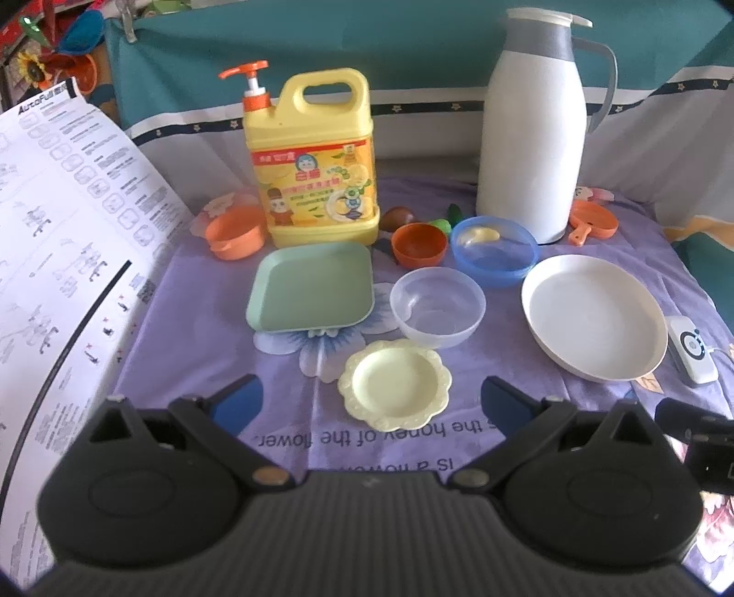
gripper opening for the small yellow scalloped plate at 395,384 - 10.2 cm.
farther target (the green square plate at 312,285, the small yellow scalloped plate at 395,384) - The green square plate.
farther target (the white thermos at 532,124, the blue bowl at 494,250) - The blue bowl.
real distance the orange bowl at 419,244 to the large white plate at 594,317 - 23.5 cm.
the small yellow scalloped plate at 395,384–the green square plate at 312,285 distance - 16.7 cm.
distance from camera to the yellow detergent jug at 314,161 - 36.3 cm.
